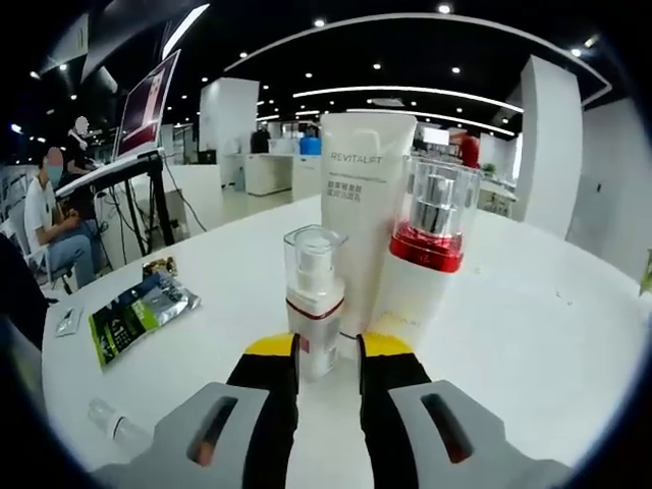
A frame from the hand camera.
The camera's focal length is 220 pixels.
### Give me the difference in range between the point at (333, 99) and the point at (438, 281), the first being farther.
The point at (333, 99) is more remote from the camera than the point at (438, 281) by 462.6 cm.

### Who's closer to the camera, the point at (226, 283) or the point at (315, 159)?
From the camera's viewpoint, the closer of the point at (226, 283) and the point at (315, 159) is the point at (226, 283).

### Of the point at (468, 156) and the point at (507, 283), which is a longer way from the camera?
Of the two, the point at (468, 156) and the point at (507, 283), the farther is the point at (468, 156).

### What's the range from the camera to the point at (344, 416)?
Seen from the camera, the point at (344, 416) lies at a depth of 11.7 cm.

